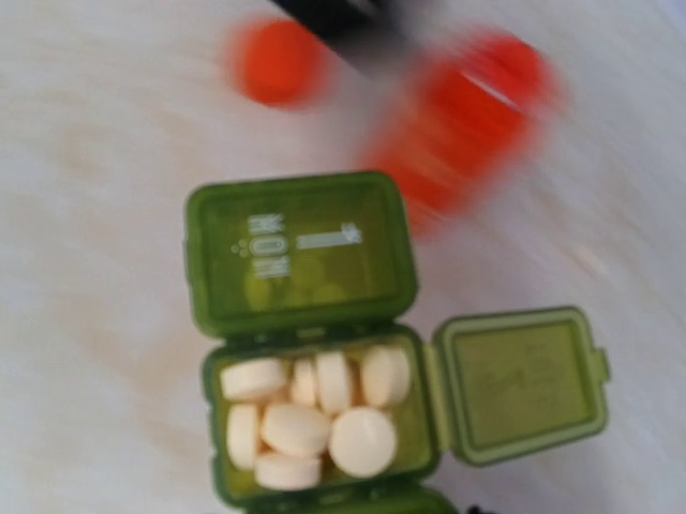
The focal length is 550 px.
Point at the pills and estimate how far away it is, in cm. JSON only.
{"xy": [312, 411], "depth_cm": 9.2}
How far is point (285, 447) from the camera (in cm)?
8.9
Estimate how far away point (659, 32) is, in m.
0.435
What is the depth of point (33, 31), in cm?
25.6
